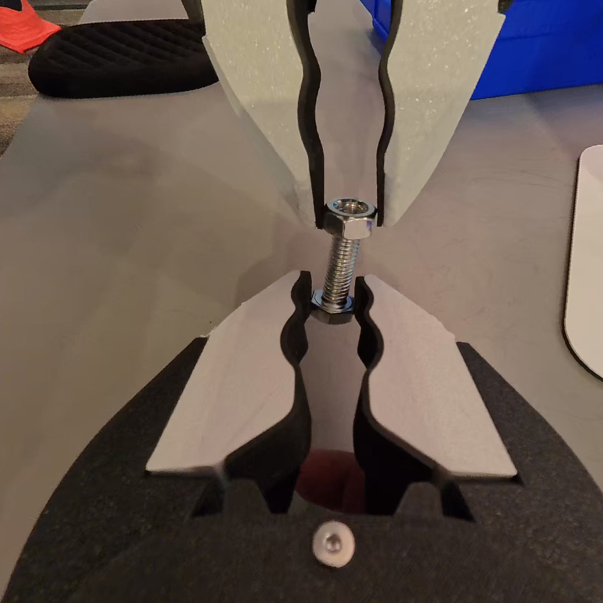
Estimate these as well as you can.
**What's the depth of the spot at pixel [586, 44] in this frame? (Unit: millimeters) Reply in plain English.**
The estimated depth of the spot at pixel [586, 44] from the camera is 287 mm.

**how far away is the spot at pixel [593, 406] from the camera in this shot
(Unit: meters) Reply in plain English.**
From the lens, the spot at pixel [593, 406] is about 0.159 m away.

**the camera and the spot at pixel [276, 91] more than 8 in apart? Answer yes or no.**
No.

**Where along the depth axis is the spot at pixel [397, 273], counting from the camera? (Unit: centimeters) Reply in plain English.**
Along the camera's viewing axis, the spot at pixel [397, 273] is 21.3 cm out.

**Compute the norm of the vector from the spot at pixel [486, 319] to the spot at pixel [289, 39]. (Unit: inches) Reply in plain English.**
The estimated distance from the spot at pixel [289, 39] to the spot at pixel [486, 319] is 6.7 in.

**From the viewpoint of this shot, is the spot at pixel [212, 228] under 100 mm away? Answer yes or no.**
No.

